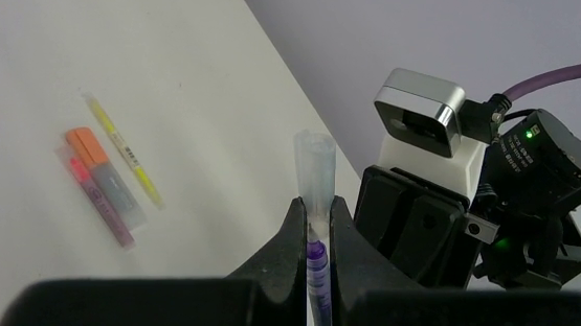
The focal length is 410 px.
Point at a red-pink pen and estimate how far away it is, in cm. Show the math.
Position in the image: (73, 164)
Opposite edges: (62, 147), (130, 245)
Span in pixels = √((130 - 62)² + (245 - 147)²) = 119 px
Real span ≈ 11.8 cm
Depth = focal length × real span / span in pixels = 410 × 11.8 / 119 = 40.7 cm
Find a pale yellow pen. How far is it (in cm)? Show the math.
Position in the image: (92, 102)
Opposite edges: (86, 94), (162, 207)
Span in pixels = √((162 - 86)² + (207 - 94)²) = 136 px
Real span ≈ 15.2 cm
Depth = focal length × real span / span in pixels = 410 × 15.2 / 136 = 45.8 cm
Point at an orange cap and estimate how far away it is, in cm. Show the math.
Position in the image: (81, 138)
Opposite edges: (74, 128), (97, 164)
Span in pixels = √((97 - 74)² + (164 - 128)²) = 43 px
Real span ≈ 4.2 cm
Depth = focal length × real span / span in pixels = 410 × 4.2 / 43 = 40.0 cm
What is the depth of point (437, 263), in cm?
21.5
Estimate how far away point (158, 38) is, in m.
0.586
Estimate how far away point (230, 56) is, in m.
0.692
